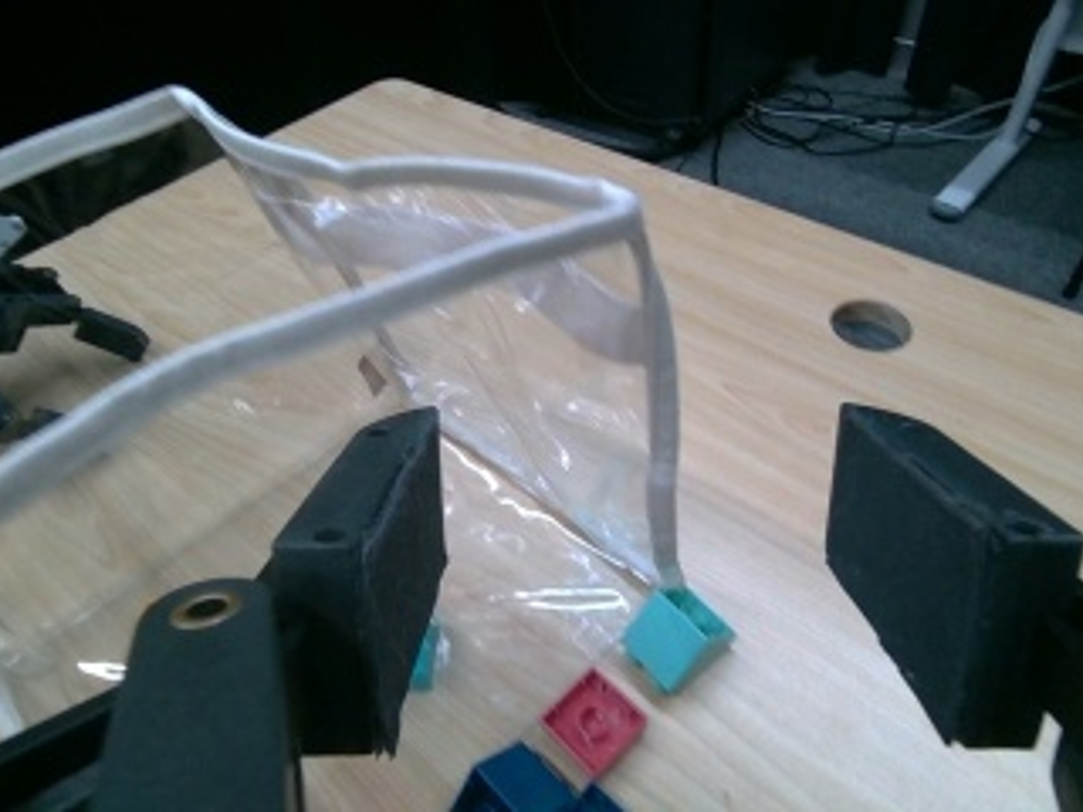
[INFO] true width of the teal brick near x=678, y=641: 4 centimetres.
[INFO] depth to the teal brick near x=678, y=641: 30 centimetres.
